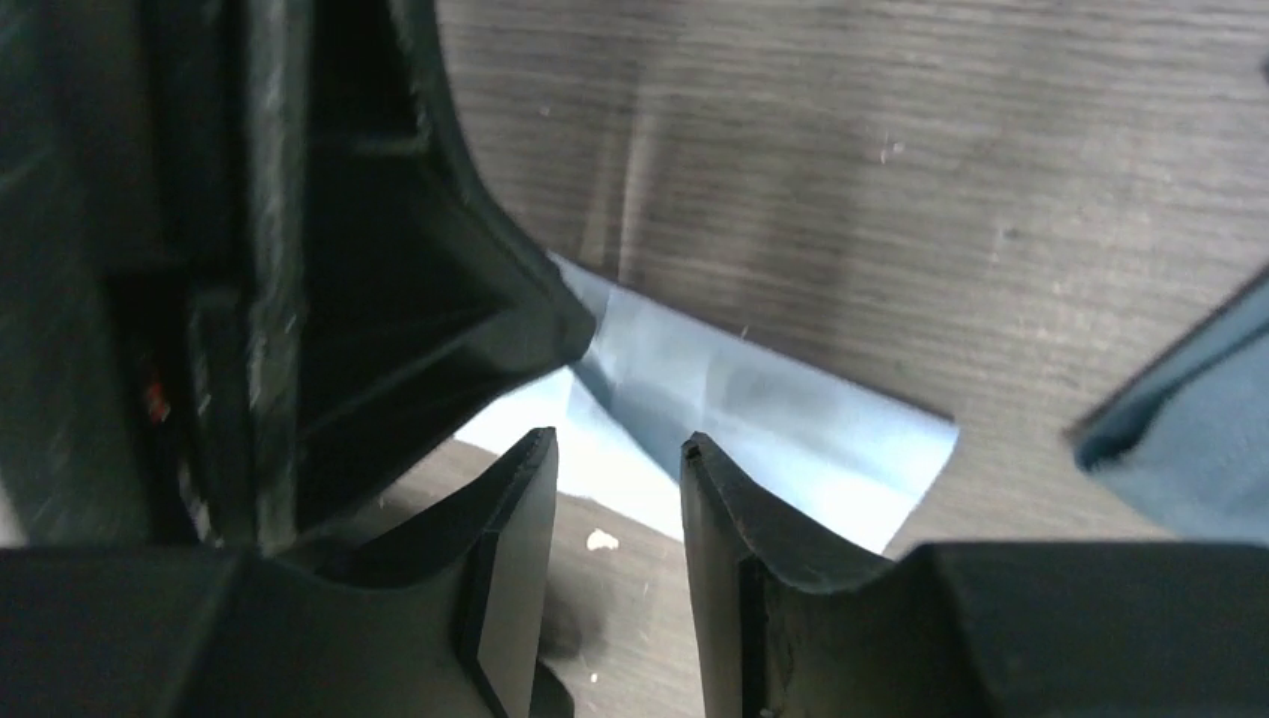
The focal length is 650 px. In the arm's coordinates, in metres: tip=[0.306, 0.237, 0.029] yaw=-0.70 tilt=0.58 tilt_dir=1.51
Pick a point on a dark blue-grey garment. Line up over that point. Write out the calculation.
Dark blue-grey garment: at (1173, 448)
Going straight down, the gripper lands at: (642, 408)
Gap right in the image ≈ 0.106 m
Gap up in the image ≈ 0.015 m (measured parallel to the ground, though from here the point appears below the landing spot)
Image right, in the arm's axes = (cos(yaw), sin(yaw)) = (cos(-0.70), sin(-0.70)) = (0.765, -0.644)
Image up, in the arm's axes = (-sin(yaw), cos(yaw)) = (0.644, 0.765)
Move = gap right * image right + gap up * image up = 0.106 * (0.765, -0.644) + 0.015 * (0.644, 0.765) = (0.091, -0.057) m
Goal = tip + move = (0.306, 0.237) + (0.091, -0.057) = (0.397, 0.180) m
Length of the move = sqrt(0.091^2 + (-0.057)^2) = 0.107 m
Lined up to begin with (within 0.02 m)? 0.107 >= 0.02, so no
